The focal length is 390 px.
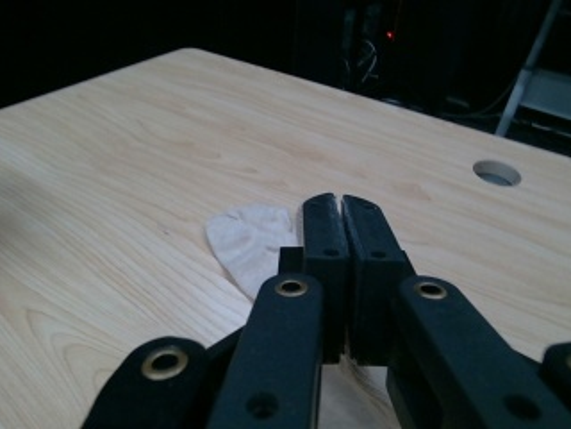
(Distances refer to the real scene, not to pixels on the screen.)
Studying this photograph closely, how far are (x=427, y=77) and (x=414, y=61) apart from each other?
102mm

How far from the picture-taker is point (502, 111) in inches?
63.28

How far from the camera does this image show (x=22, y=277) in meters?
0.29

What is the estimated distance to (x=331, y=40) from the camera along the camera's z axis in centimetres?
148.9

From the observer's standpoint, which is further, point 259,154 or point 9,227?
point 259,154

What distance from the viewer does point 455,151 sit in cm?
43.7

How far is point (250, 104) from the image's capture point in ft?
1.70

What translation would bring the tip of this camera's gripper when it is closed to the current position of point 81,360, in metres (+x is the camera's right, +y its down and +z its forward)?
(-0.140, 0.083, 0.132)

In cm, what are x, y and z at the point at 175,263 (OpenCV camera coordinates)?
(-8.4, 3.8, 30.4)

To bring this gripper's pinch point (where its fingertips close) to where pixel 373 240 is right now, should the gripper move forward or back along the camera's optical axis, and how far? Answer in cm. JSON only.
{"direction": "back", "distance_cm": 2.6}

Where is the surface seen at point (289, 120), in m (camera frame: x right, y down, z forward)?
(0.006, -0.117, 0.486)

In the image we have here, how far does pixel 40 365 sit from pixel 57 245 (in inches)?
4.23

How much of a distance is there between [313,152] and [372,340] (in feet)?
1.19

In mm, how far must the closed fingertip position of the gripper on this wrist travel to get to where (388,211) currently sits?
254

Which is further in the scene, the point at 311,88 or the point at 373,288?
the point at 311,88

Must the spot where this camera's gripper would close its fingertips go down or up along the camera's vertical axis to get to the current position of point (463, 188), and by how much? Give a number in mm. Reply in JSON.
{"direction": "up", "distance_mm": 33}

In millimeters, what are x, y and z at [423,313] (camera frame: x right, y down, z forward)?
(23, 17, 64)

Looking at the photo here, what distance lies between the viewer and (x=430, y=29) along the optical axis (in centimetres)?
150.4

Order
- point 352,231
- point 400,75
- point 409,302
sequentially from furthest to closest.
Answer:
point 400,75 → point 352,231 → point 409,302

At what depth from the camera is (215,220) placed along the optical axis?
0.32m

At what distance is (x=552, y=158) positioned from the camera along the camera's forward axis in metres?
0.43

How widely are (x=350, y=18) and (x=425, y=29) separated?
0.31 metres

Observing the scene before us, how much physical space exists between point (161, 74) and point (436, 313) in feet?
2.02

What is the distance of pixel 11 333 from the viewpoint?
10.17 inches

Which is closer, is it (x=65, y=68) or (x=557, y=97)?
(x=65, y=68)

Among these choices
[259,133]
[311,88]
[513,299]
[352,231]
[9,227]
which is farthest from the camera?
[311,88]

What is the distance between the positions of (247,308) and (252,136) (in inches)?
9.41
